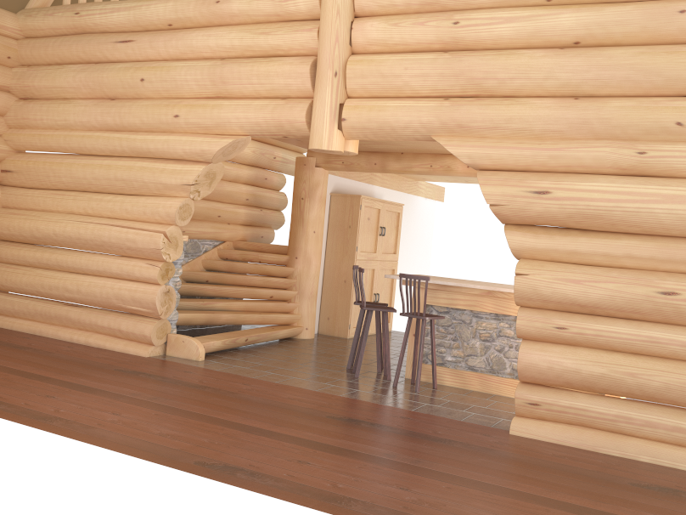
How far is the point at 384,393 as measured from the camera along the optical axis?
835 centimetres

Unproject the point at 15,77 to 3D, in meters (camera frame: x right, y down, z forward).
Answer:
(-4.59, -2.52, 10.44)

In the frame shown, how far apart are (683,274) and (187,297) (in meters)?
7.48

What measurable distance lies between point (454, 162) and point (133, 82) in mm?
4610

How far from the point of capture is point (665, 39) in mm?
6731

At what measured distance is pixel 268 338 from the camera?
36.3 ft

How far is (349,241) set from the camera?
12.7m

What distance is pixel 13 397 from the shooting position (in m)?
6.66

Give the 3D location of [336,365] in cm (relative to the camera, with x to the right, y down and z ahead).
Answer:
(-8, 140, 992)

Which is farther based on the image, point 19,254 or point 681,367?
point 19,254

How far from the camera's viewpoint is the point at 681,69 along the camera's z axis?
6514 mm

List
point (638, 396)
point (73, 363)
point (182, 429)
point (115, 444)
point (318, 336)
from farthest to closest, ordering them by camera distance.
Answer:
point (318, 336) → point (73, 363) → point (638, 396) → point (182, 429) → point (115, 444)

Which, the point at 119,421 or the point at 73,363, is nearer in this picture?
the point at 119,421

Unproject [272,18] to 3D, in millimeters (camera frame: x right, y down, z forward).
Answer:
(-813, -2774, 8638)

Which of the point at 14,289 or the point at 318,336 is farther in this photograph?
the point at 318,336

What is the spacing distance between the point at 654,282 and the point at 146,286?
5777 mm

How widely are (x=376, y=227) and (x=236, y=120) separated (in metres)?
5.05

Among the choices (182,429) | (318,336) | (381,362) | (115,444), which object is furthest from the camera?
(318,336)

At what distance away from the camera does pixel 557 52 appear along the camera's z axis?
23.2 ft

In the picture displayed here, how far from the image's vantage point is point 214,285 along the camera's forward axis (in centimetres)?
1161

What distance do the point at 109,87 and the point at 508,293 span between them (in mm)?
5675

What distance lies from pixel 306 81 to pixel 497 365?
13.0 feet

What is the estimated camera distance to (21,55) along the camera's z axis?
10.5 metres
